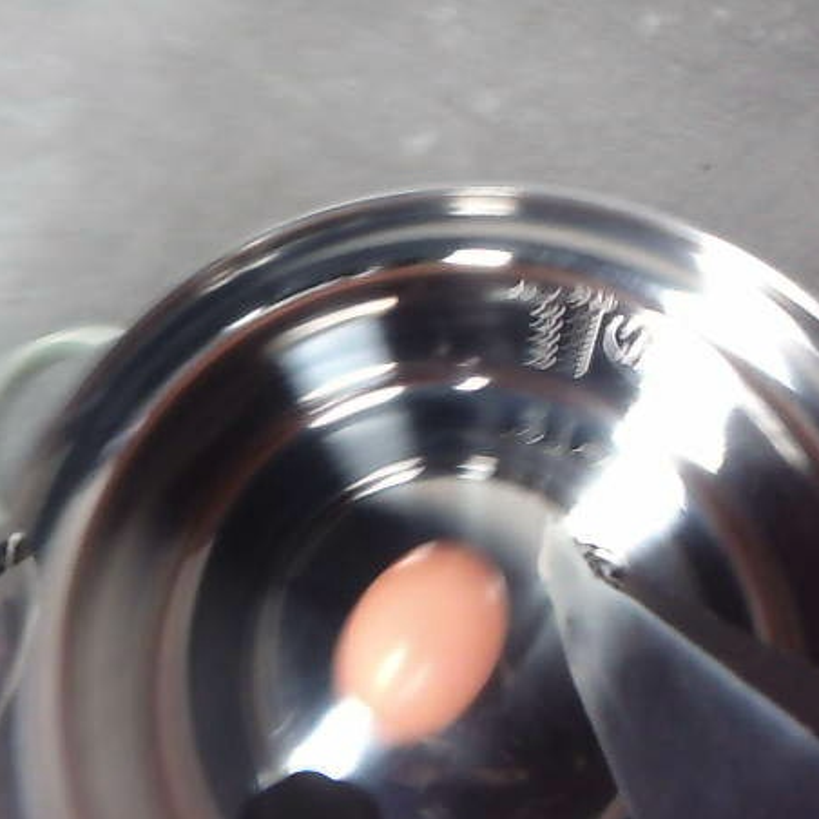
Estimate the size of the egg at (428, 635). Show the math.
Physical size: about 5.5 cm
Endpoints: (366, 707), (490, 565)
Apparent size = sqrt((490 - 366)^2 + (707 - 565)^2) = 189 px
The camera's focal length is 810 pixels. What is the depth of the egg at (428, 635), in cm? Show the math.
Depth = focal length * physical size / apparent size = 810 * 5.5 / 189 = 23.6 cm
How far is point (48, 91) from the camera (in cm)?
48.0
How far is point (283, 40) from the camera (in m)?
0.459
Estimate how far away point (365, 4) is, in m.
0.458
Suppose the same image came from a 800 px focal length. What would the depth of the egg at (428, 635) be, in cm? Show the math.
Depth = focal length * physical size / apparent size = 800 * 5.5 / 189 = 23.3 cm
